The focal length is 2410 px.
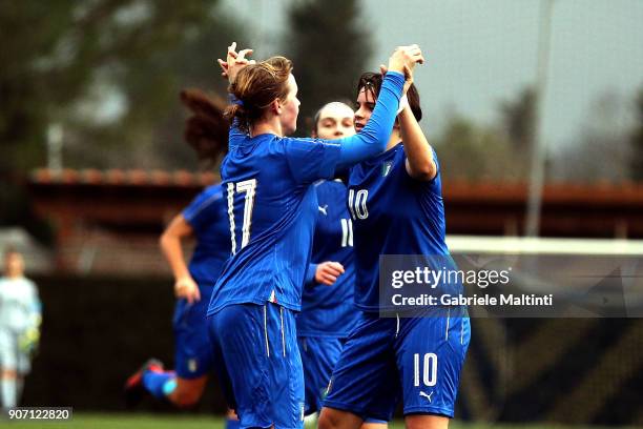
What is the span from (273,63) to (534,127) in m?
43.5

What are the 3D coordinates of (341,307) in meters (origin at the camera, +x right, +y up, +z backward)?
(0.13, -0.59, -15.30)

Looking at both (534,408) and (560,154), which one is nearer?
(534,408)

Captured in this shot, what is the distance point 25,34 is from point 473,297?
3713cm

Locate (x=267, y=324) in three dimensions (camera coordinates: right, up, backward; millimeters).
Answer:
(-238, -484, -10602)

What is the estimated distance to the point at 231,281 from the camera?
10773mm

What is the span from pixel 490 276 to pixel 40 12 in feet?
126

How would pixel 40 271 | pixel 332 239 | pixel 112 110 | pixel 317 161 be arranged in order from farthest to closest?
pixel 112 110 > pixel 40 271 > pixel 332 239 > pixel 317 161

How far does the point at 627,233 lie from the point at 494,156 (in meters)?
9.77

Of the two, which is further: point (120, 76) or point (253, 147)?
point (120, 76)

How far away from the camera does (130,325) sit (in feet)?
107

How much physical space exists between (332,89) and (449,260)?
4984 centimetres

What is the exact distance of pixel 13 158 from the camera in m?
51.1

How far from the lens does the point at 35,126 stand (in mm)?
51375

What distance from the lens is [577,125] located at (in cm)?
5353

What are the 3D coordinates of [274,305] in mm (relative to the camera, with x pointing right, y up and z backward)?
(-207, -402, -10633)

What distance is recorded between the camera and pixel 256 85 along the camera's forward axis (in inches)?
421

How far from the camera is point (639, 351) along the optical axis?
25.7 m

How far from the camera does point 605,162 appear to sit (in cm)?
5506

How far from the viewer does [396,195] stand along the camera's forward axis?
37.8 feet

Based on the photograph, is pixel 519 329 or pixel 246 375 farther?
pixel 519 329

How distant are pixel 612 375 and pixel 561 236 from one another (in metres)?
22.8

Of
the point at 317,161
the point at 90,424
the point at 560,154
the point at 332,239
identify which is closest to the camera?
the point at 317,161
